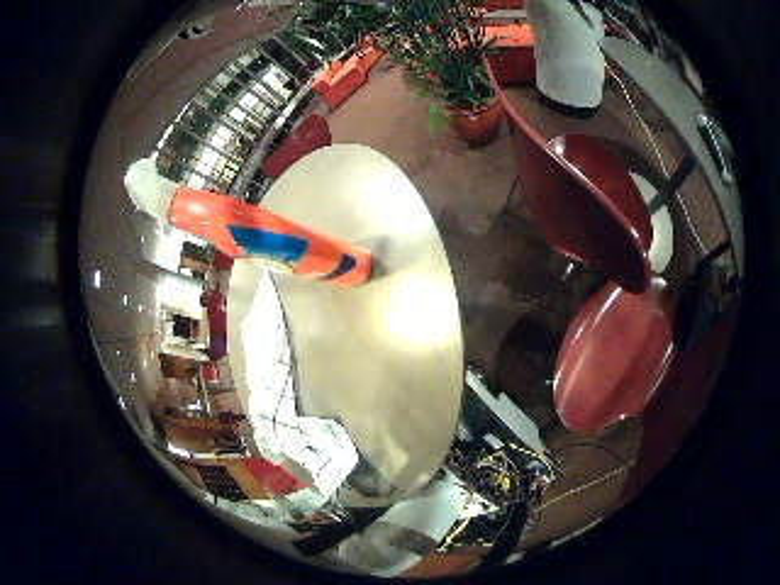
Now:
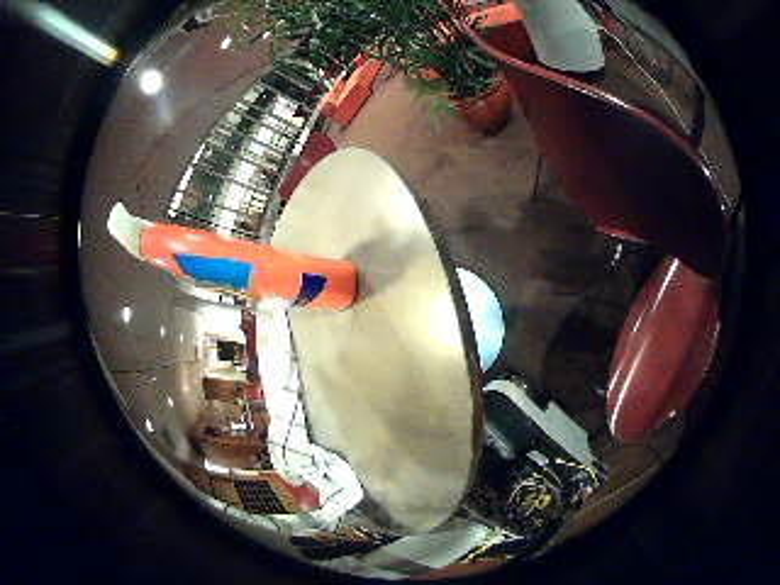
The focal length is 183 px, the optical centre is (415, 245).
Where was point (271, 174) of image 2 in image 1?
[248, 143]
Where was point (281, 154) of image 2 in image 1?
[261, 124]
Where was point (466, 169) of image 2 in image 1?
[447, 174]
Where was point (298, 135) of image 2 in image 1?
[283, 107]
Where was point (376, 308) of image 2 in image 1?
[389, 284]
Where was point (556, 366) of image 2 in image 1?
[508, 362]
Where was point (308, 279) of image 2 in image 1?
[345, 258]
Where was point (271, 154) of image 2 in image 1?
[251, 123]
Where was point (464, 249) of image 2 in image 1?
hidden
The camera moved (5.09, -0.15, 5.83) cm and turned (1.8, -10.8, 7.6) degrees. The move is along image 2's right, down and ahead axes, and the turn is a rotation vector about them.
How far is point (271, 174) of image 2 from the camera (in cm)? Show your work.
Same point in image 1: (248, 143)
Lens distortion: too large to triangulate
Depth ≈ 396.3 cm
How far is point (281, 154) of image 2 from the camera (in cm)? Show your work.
Same point in image 1: (261, 124)
Lens distortion: too large to triangulate
Depth ≈ 402.8 cm
